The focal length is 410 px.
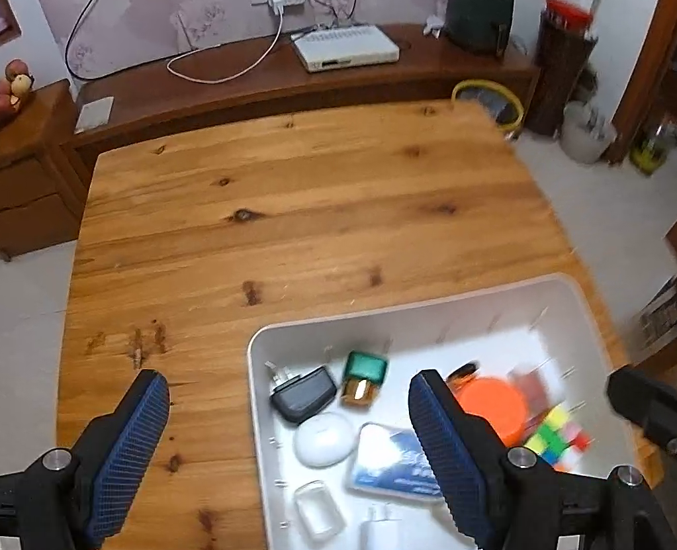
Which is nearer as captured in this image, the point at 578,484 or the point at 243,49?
the point at 578,484

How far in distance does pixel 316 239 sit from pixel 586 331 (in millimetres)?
311

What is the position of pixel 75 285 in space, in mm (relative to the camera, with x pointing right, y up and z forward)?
(-320, -14, 423)

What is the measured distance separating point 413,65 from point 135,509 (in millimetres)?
1373

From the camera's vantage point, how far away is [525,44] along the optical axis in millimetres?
1460

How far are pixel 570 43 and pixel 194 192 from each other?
1.475 m

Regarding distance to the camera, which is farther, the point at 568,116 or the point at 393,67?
the point at 568,116

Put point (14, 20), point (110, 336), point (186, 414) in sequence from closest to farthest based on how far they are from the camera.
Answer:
point (186, 414) → point (110, 336) → point (14, 20)

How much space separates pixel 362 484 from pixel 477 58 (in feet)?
4.778

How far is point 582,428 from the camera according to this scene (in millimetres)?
331

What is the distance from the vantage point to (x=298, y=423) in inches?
14.02

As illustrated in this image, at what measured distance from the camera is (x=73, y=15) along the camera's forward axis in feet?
3.210

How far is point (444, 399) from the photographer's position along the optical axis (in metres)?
0.097

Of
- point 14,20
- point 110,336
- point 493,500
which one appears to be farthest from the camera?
point 14,20

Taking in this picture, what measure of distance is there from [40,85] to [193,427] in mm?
1422

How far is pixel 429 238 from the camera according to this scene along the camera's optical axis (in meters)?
0.476

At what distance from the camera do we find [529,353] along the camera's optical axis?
0.398 meters

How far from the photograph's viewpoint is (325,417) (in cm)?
34.2

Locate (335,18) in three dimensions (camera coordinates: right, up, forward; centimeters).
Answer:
(1.6, 97.5, 133.2)

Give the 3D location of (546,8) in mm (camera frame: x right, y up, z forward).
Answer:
(854, 1017, 1183)

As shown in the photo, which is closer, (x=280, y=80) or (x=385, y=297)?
(x=385, y=297)

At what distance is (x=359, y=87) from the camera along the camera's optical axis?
120.6 centimetres

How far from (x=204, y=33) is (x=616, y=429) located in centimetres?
157.9
